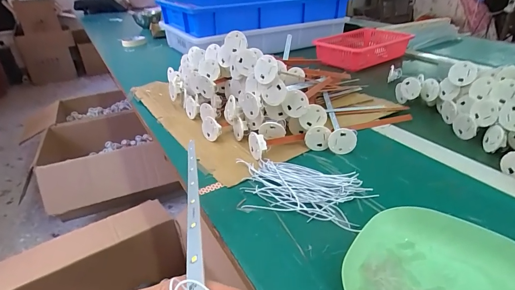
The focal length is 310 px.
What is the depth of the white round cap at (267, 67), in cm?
42.8
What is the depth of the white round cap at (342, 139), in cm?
43.1
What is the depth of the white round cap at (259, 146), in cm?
43.3
